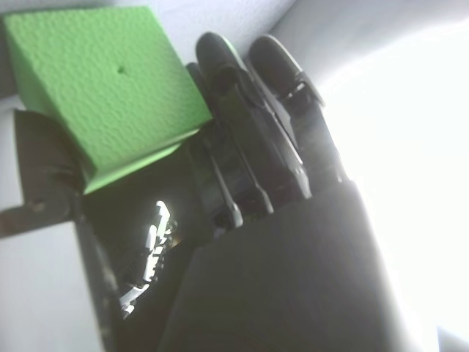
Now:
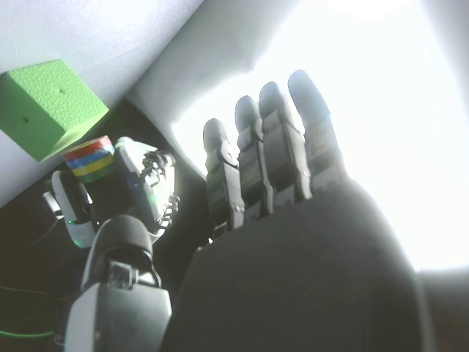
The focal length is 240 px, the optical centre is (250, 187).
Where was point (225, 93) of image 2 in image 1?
[400, 59]
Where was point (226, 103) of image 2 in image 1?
[396, 77]
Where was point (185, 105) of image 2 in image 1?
[321, 78]
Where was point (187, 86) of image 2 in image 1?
[333, 47]
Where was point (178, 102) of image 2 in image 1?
[312, 74]
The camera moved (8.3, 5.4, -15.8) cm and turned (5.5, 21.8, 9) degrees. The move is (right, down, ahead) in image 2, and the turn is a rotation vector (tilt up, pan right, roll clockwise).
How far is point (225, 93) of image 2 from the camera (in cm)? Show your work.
Same point in image 1: (400, 59)
Lens distortion: small
Corrected for the turn = (400, 59) rotated by (-5.5, -21.8, -9) degrees = (274, 89)
Disparity in x = 274 − 225 = 49 px
Pixels from centre = 274 − 250 = 24 px
Depth = (focal length × move right − pixels from centre × move ahead) / disparity = (240 × 8.3 − 24 × (-15.8)) / 49 = (1992 − (-379.2)) / 49 = 2371.2 / 49 = 48.4 cm
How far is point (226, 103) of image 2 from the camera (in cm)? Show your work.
Same point in image 1: (396, 77)
Lens distortion: small
Corrected for the turn = (396, 77) rotated by (-5.5, -21.8, -9) degrees = (274, 104)
Disparity in x = 274 − 226 = 48 px
Pixels from centre = 274 − 250 = 24 px
Depth = (focal length × move right − pixels from centre × move ahead) / disparity = (240 × 8.3 − 24 × (-15.8)) / 48 = (1992 − (-379.2)) / 48 = 2371.2 / 48 = 49.4 cm
